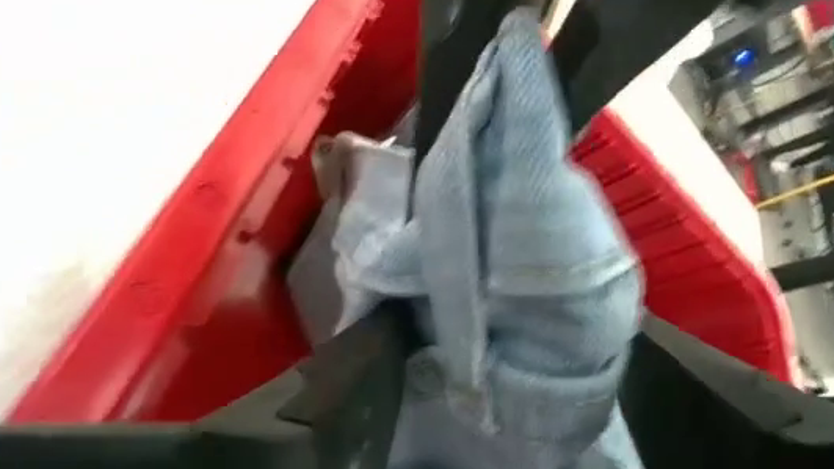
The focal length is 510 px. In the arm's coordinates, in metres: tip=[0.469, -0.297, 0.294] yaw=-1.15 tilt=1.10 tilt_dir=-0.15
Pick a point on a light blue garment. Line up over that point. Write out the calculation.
Light blue garment: at (497, 253)
Where the gripper would land: (108, 434)
Error right in the picture ≈ -0.024 m, after correcting for the viewing angle (in raw pixels, the point is right of the landing spot)
Error up in the picture ≈ 0.003 m
Picture right, in the arm's axes = (cos(yaw), sin(yaw)) = (cos(-1.15), sin(-1.15)) = (0.408, -0.913)
Picture up, in the arm's axes = (-sin(yaw), cos(yaw)) = (0.913, 0.408)
Move = error right × picture right + error up × picture up = -0.024 × (0.408, -0.913) + 0.003 × (0.913, 0.408) = (-0.007, 0.023) m
Target = tip + move = (0.469, -0.297) + (-0.007, 0.023) = (0.462, -0.274) m
Distance to move = √((-0.007)² + 0.023²) = 0.024 m
Already lined up (within 0.02 m)? 0.024 ≥ 0.02, so no
